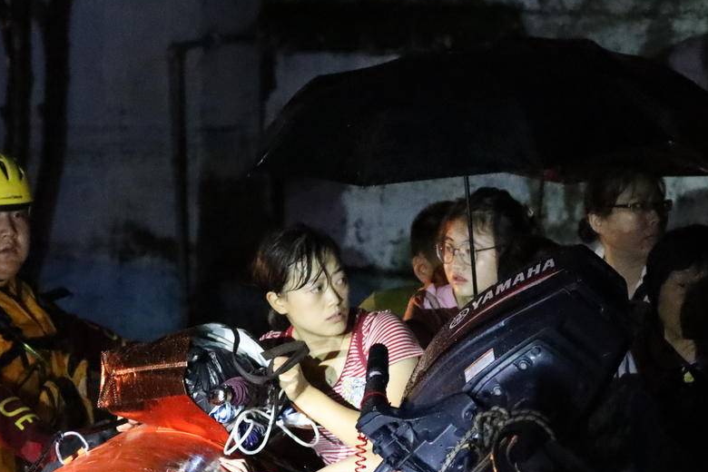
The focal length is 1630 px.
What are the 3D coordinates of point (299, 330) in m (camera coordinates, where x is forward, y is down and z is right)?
(5.97, 0.35, -0.20)

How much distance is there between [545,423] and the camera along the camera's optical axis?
462 centimetres

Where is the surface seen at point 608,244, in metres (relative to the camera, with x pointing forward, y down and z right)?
(6.68, 0.03, 1.05)

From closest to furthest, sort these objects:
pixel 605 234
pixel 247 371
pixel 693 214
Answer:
pixel 247 371 → pixel 605 234 → pixel 693 214

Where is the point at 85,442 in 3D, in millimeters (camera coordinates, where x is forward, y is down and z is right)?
(5871, 742, -963)

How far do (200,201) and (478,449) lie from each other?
6623 millimetres

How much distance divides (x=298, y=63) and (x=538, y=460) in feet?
22.1

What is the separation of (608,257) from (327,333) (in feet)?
4.74

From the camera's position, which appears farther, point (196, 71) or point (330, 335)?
point (196, 71)

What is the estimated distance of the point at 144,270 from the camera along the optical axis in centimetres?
1124

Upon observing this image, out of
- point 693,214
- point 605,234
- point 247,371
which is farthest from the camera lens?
point 693,214

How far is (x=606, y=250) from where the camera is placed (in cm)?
673

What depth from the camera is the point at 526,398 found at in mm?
4744

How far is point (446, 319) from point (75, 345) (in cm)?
199

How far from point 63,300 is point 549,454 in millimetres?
7444

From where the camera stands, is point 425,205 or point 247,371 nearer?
point 247,371

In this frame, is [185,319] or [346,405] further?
[185,319]

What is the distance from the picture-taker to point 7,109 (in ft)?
37.2

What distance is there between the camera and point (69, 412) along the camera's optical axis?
751cm

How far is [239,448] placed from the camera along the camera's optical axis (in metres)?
5.57

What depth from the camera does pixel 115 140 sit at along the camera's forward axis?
1128 centimetres

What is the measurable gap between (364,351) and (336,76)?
1.21 meters

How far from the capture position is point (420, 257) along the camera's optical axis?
8.07 m
